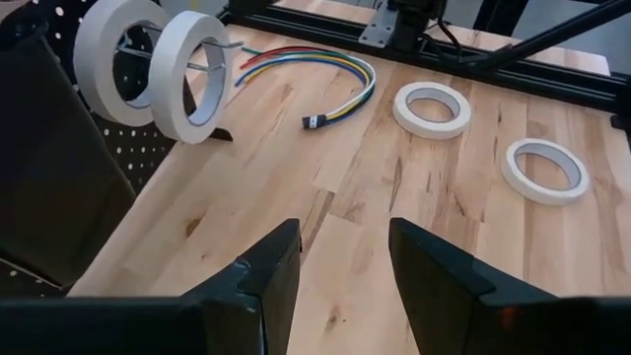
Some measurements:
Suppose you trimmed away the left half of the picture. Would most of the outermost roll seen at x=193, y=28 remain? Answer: no
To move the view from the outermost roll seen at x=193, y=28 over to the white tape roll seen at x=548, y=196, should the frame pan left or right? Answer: right
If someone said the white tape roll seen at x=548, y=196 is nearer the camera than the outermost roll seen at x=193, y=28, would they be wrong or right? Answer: wrong
